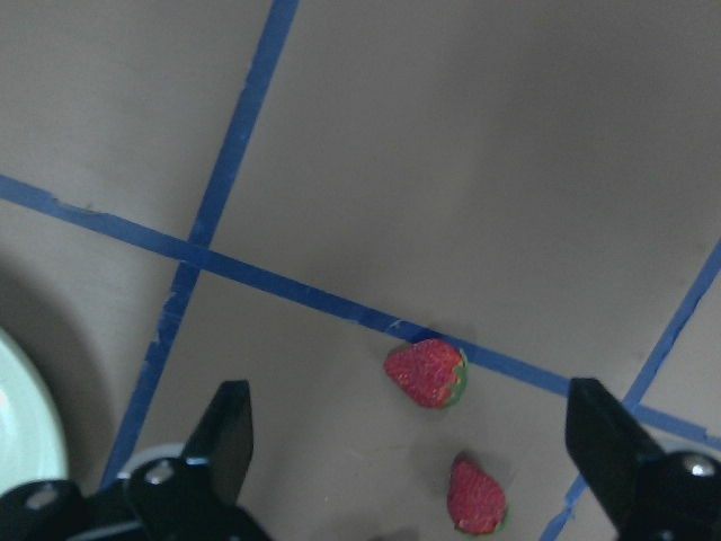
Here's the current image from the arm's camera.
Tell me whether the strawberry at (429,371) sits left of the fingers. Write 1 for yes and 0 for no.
0

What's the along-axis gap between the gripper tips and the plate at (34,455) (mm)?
65

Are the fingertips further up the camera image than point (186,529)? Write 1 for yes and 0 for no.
1

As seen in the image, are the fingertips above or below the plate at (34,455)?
above

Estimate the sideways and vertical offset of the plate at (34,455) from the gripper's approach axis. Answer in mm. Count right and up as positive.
(-166, -62)

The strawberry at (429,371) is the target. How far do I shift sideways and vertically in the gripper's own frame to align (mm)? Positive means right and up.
(14, -23)

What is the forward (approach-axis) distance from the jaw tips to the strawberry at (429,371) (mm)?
75

